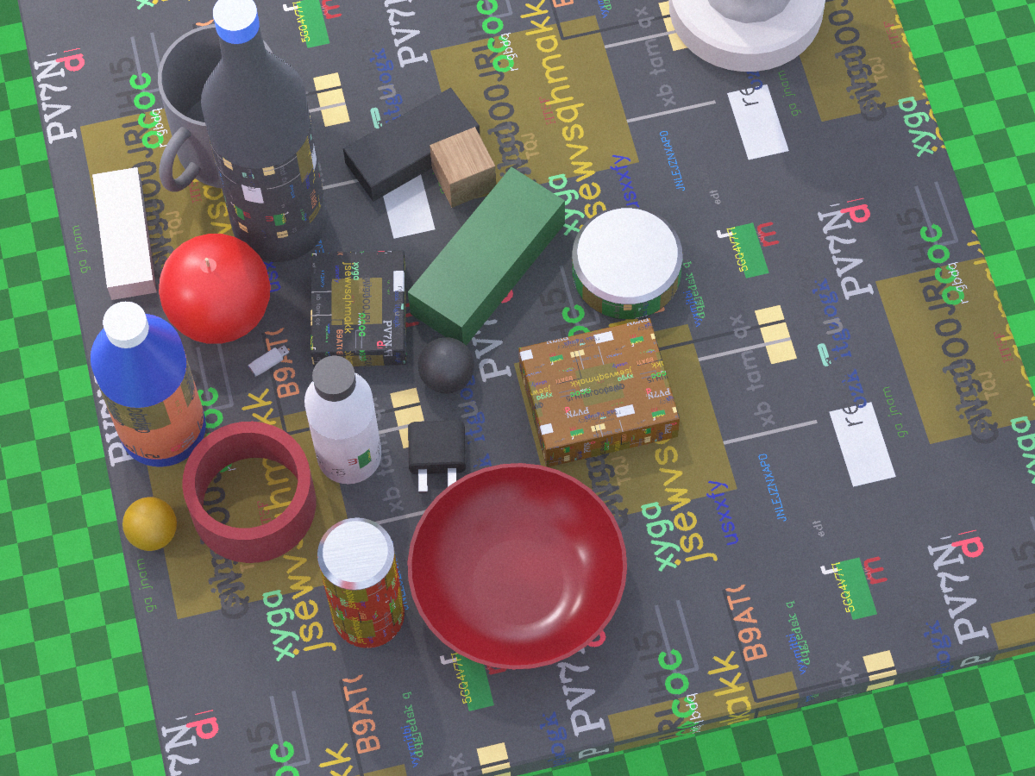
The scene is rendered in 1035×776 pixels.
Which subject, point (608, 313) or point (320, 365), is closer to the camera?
point (320, 365)

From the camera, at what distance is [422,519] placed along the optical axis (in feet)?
6.198

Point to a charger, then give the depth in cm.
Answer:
(436,449), 193.5 cm

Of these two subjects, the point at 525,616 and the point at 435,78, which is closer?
the point at 525,616

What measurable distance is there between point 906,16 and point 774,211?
0.867 metres

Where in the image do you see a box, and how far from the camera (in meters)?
(359,307), 1.977 meters

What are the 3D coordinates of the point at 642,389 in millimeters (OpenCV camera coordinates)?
(93, 1, 1934)

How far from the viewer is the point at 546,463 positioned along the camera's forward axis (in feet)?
6.367

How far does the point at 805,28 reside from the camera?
6.775 ft

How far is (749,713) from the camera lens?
6.164ft

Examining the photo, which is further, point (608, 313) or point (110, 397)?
point (608, 313)

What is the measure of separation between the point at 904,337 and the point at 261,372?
1.624 feet

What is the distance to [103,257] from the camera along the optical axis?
2.029 metres

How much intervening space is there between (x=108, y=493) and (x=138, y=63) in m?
0.640

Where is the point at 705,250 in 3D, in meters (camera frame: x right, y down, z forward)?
(0.147, -0.108, 2.022)

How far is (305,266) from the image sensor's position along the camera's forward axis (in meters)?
2.023

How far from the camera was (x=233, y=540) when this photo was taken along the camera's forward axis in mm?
1880

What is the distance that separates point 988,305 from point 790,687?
1.147 ft

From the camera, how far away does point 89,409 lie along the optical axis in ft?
8.700
